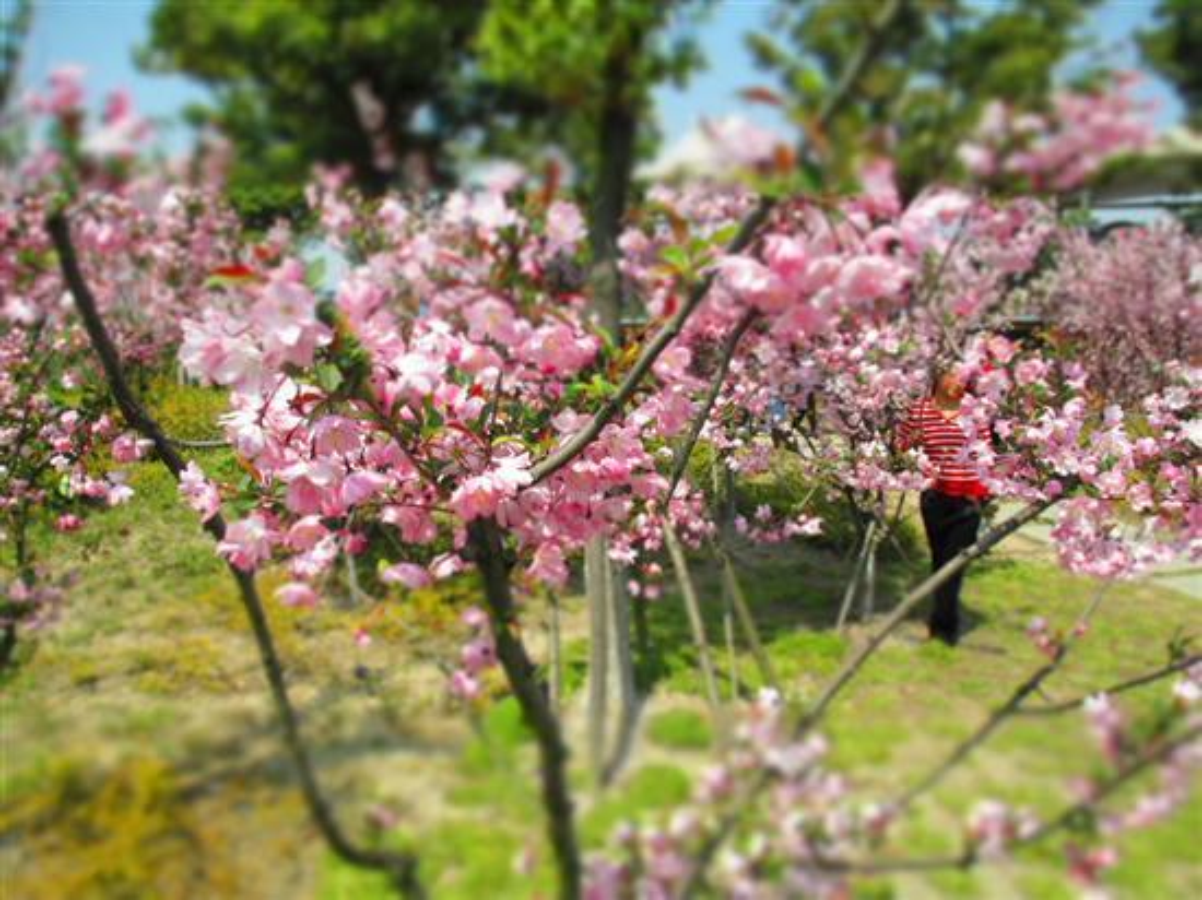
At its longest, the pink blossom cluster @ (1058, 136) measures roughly 0.4 m.
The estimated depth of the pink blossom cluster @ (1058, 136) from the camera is 2.2 m.
